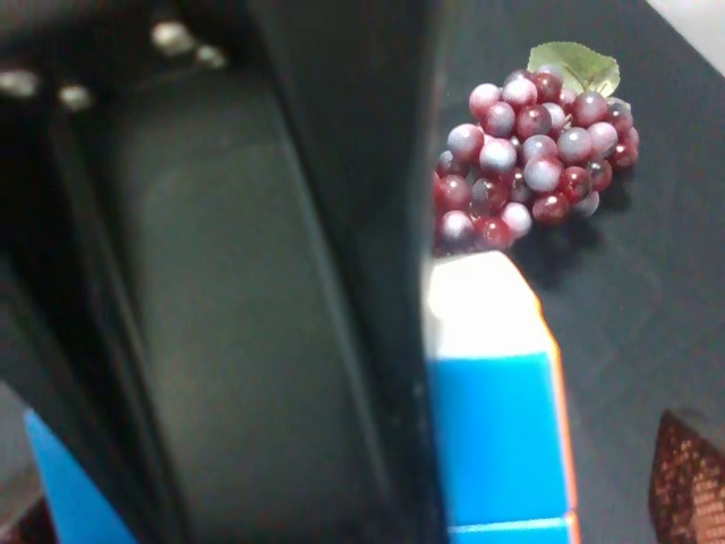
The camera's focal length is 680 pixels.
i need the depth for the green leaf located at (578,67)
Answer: It's 14.9 inches away.
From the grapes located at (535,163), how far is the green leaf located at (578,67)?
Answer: About 3.4 inches, straight-line.
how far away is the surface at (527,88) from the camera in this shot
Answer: 13.9 inches or so.
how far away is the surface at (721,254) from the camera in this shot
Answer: It's 15.1 inches away.
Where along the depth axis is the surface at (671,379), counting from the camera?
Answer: Estimated at 13.9 inches.
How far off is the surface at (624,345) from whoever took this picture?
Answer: The camera is 14.0 inches from the surface at (624,345).
